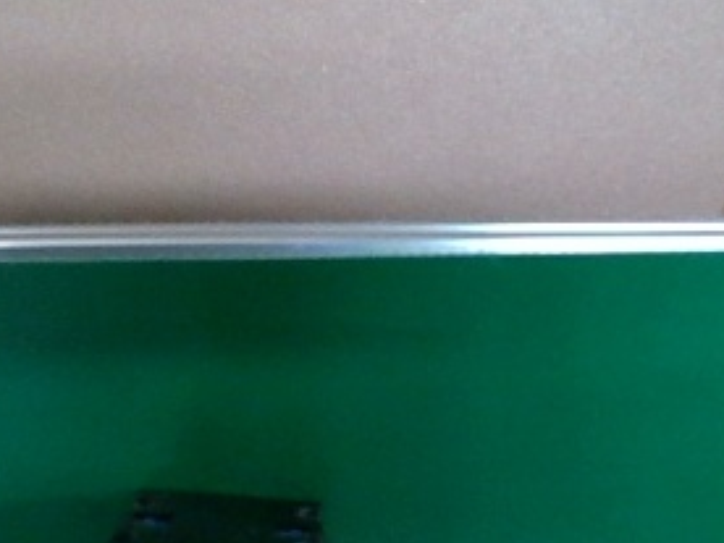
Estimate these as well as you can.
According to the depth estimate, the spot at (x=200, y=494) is 176 mm from the camera.
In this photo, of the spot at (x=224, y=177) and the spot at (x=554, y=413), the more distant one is the spot at (x=224, y=177).
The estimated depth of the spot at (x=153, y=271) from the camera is 169 mm.
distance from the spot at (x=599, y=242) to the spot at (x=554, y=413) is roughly 30 mm
